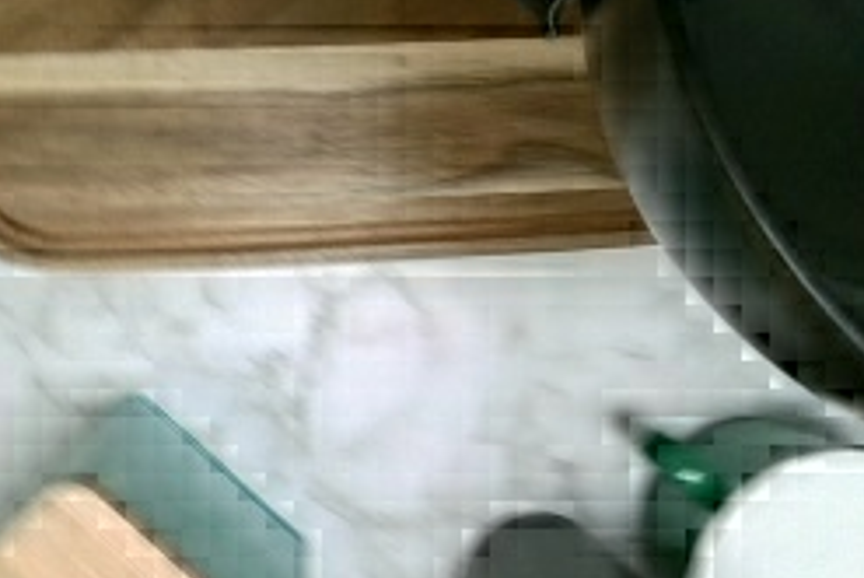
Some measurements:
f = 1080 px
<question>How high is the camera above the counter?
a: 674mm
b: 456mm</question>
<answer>b: 456mm</answer>
